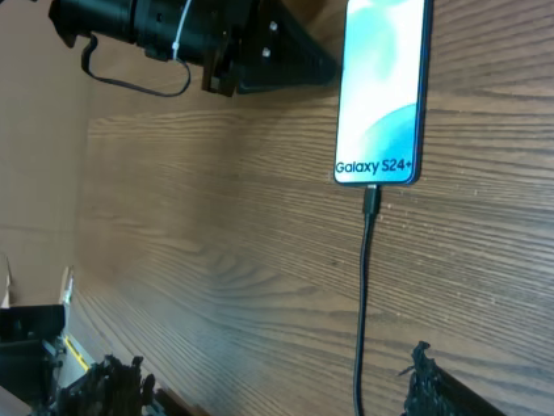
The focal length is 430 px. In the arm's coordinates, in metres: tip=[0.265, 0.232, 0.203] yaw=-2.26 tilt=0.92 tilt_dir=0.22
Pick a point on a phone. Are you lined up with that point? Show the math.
Phone: pixel (387, 16)
Going straight down, the gripper lands at: (546, 309)
Error right in the image ~ -0.095 m
Error up in the image ~ 0.213 m
Image right, in the arm's axes = (cos(yaw), sin(yaw)) = (cos(-2.26), sin(-2.26)) = (-0.636, -0.772)
Image up, in the arm's axes = (-sin(yaw), cos(yaw)) = (0.772, -0.636)
Move = error right * image right + error up * image up = -0.095 * (-0.636, -0.772) + 0.213 * (0.772, -0.636) = (0.225, -0.062) m
Goal = tip + move = (0.265, 0.232) + (0.225, -0.062) = (0.490, 0.170) m
Length of the move = sqrt(0.225**2 + (-0.062)**2) = 0.233 m
Lined up (within 0.02 m)? 0.233 >= 0.02, so no
